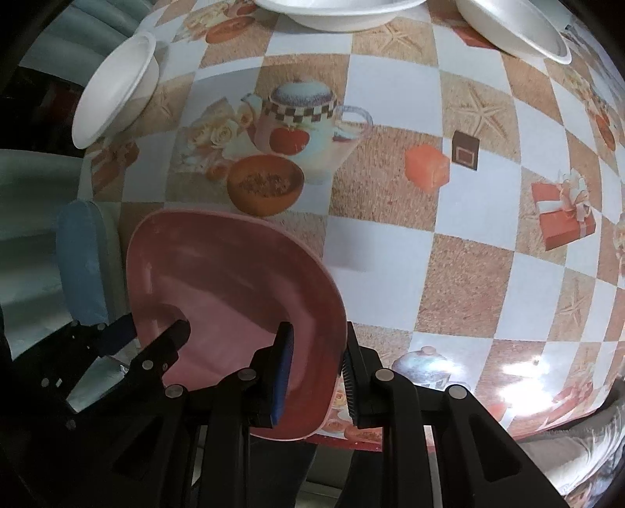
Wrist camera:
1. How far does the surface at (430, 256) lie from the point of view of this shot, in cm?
13.9
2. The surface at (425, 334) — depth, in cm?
14.5
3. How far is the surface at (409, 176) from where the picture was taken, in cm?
13.4
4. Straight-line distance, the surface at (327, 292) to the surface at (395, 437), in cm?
6.8
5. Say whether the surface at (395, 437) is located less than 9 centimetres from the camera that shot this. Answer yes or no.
Yes
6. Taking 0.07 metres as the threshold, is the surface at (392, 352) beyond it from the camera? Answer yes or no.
Yes
